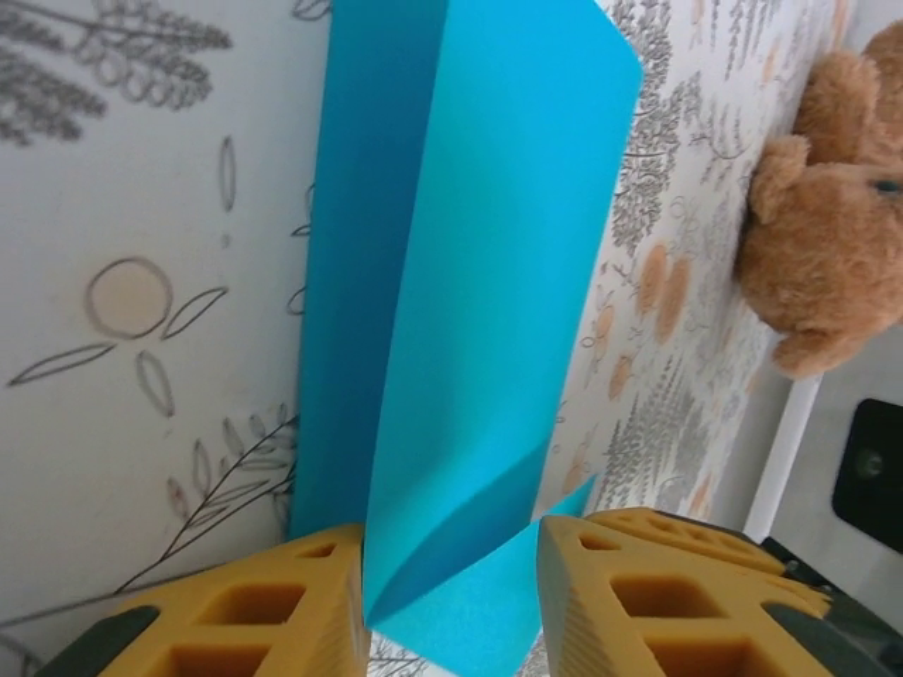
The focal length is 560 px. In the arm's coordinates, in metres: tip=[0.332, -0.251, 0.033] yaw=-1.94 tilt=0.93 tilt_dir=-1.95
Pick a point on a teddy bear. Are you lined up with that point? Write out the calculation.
Teddy bear: pixel (820, 260)
Spot straight below the gripper: (401, 514)
Gap right in the image ≈ 0.286 m
Gap up in the image ≈ -0.023 m (as if seen from straight overhead; perspective puts the point's pixel above the landing spot)
Image right, in the arm's axes = (cos(yaw), sin(yaw)) = (cos(-1.94), sin(-1.94)) = (-0.361, -0.933)
Image up, in the arm's axes = (-sin(yaw), cos(yaw)) = (0.933, -0.361)
Move = gap right × image right + gap up × image up = 0.286 × (-0.361, -0.933) + (-0.023) × (0.933, -0.361) = (-0.125, -0.259) m
New position = tip + move = (0.332, -0.251) + (-0.125, -0.259) = (0.207, -0.510) m
Length of the move = √((-0.125)² + (-0.259)²) = 0.288 m
Lined up (within 0.02 m)? 0.288 ≥ 0.02, so no
